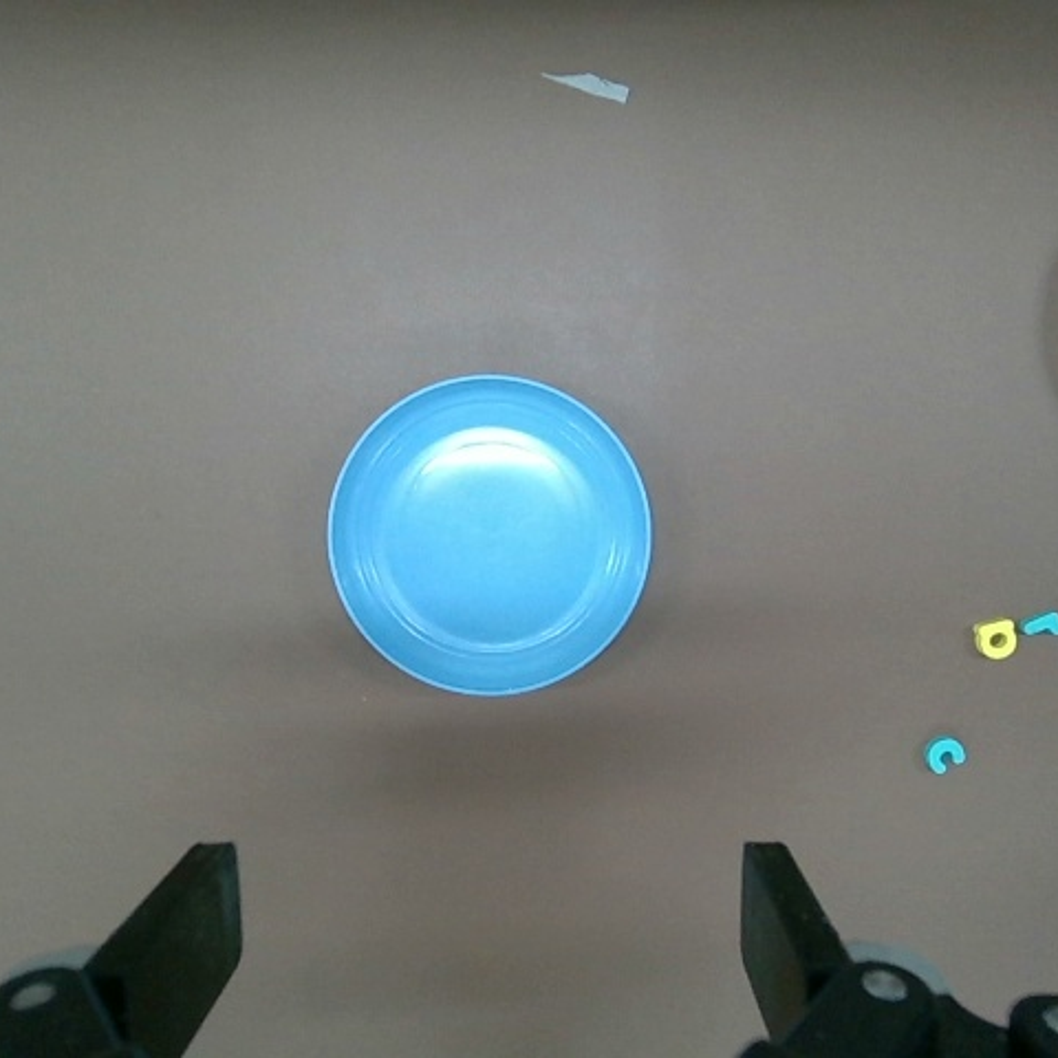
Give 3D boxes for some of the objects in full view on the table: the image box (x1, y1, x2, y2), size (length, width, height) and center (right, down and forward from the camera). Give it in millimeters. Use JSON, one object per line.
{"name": "blue plate", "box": [328, 375, 652, 694], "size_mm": [193, 192, 19], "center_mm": [-24, 5, 539]}

